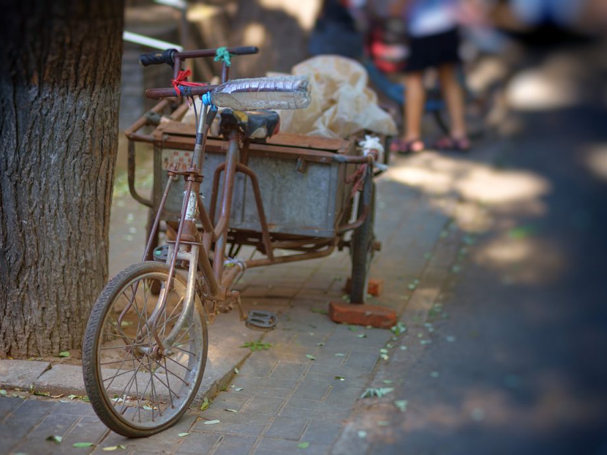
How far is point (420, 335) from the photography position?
174 inches

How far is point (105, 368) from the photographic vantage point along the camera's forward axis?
3.54 metres

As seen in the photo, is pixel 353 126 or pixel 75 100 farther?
pixel 353 126

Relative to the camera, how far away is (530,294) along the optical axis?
1.19 metres

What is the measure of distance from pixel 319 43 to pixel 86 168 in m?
5.84

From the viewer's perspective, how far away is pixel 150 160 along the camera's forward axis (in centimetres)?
804

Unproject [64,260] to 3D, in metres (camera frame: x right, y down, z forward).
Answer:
(-1.13, 0.15, 3.48)

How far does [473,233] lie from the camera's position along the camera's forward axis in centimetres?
626

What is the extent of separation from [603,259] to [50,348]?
3.12m

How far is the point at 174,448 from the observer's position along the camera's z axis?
3011mm

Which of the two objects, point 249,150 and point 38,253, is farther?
point 249,150

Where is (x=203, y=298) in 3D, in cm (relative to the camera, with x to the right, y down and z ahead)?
(-50, 36, 370)

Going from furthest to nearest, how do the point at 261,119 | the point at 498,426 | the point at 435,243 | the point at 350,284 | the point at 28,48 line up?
1. the point at 435,243
2. the point at 350,284
3. the point at 261,119
4. the point at 28,48
5. the point at 498,426

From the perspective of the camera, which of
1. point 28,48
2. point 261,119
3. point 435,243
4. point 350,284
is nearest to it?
point 28,48

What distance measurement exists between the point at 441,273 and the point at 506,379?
14.3 ft

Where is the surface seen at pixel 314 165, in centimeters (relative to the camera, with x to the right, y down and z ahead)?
(6, -34, 410)

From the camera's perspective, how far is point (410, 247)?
6.04m

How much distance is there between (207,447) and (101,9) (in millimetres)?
1923

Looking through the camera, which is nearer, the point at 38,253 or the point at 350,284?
the point at 38,253

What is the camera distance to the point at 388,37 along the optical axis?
9080 millimetres

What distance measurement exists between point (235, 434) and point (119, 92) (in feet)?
5.56

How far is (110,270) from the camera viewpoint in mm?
5083

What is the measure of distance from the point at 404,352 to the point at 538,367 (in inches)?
124
